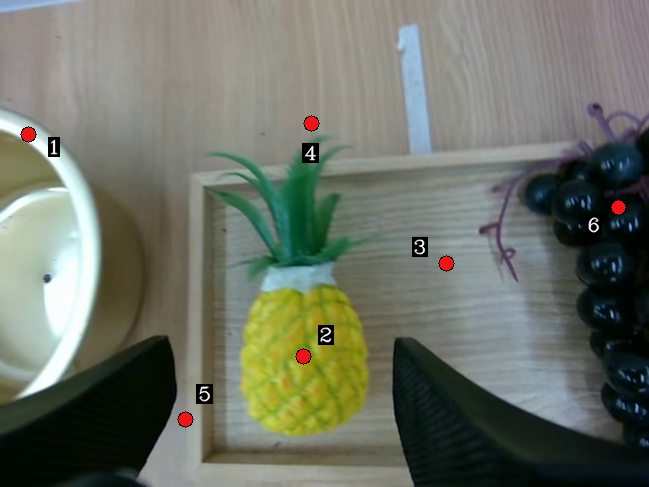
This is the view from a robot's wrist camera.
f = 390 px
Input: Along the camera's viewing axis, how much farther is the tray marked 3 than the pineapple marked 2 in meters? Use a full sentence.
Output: Measured from the camera, the tray marked 3 sits behind the pineapple marked 2 by 0.053 metres.
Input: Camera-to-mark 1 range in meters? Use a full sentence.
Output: The distance from the camera to mark 1 is 0.182 metres.
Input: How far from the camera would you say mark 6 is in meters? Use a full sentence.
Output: The range from the camera to mark 6 is 0.168 metres.
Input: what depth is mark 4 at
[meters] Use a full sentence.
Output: Looking through the camera, mark 4 is about 0.240 metres away.
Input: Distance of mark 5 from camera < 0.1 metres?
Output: No.
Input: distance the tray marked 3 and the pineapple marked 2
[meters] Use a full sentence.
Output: The 3D distance between the tray marked 3 and the pineapple marked 2 comes to 0.096 metres.
